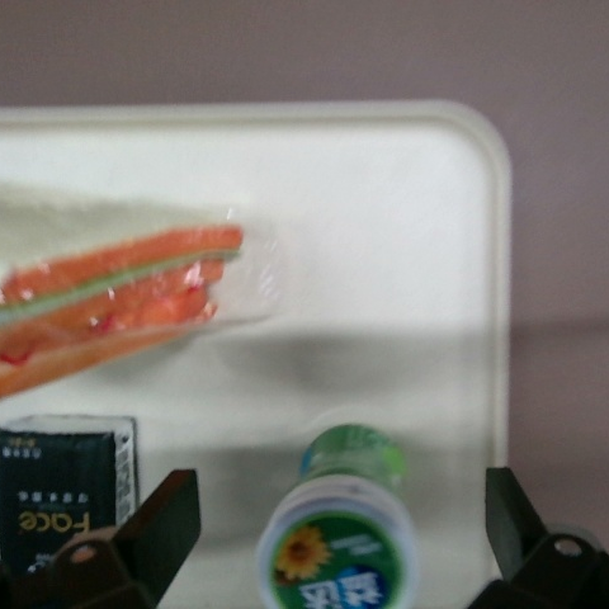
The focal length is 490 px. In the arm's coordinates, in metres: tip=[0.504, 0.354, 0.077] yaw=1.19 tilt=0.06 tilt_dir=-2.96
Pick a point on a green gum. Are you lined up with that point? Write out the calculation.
Green gum: at (344, 533)
Spot straight below the gripper: (365, 398)
Offset right in the image ≈ -0.001 m
Offset up in the image ≈ -0.023 m
Image right, in the arm's axes = (cos(yaw), sin(yaw)) = (cos(1.19), sin(1.19)) = (0.372, 0.928)
Image up, in the arm's axes = (-sin(yaw), cos(yaw)) = (-0.928, 0.372)
Move = offset right × image right + offset up × image up = -0.001 × (0.372, 0.928) + (-0.023) × (-0.928, 0.372) = (0.021, -0.009) m
Goal = tip + move = (0.504, 0.354) + (0.021, -0.009) = (0.525, 0.345) m
Distance to move = √(0.021² + (-0.009)²) = 0.023 m
Lined up (within 0.02 m)? 0.023 ≥ 0.02, so no
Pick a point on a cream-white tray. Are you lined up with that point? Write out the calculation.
Cream-white tray: at (386, 227)
Spot straight below the gripper: (365, 398)
Offset right in the image ≈ 0.013 m
Offset up in the image ≈ 0.084 m
Image right, in the arm's axes = (cos(yaw), sin(yaw)) = (cos(1.19), sin(1.19)) = (0.372, 0.928)
Image up, in the arm's axes = (-sin(yaw), cos(yaw)) = (-0.928, 0.372)
Move = offset right × image right + offset up × image up = 0.013 × (0.372, 0.928) + 0.084 × (-0.928, 0.372) = (-0.073, 0.043) m
Goal = tip + move = (0.504, 0.354) + (-0.073, 0.043) = (0.431, 0.397) m
Distance to move = √((-0.073)² + 0.043²) = 0.085 m
Lined up (within 0.02 m)? 0.085 ≥ 0.02, so no
